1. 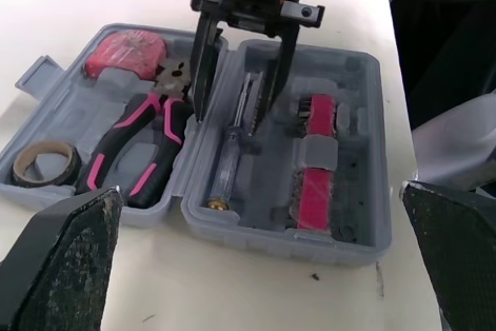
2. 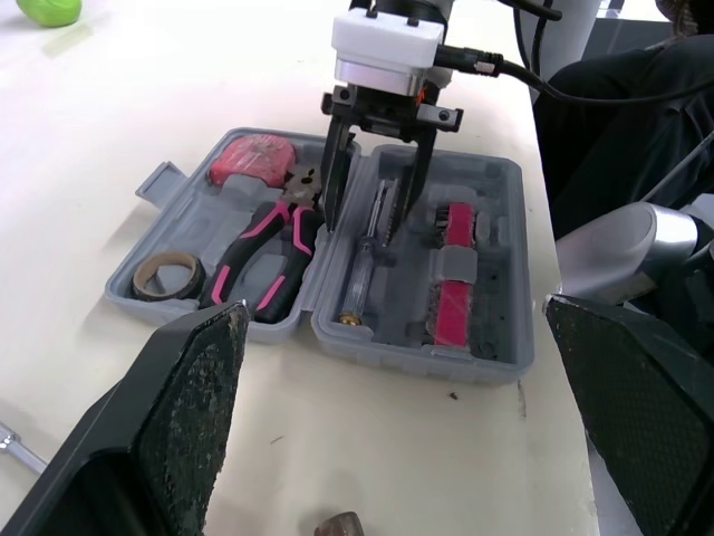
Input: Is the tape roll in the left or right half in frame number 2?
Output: left
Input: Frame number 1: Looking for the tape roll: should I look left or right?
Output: left
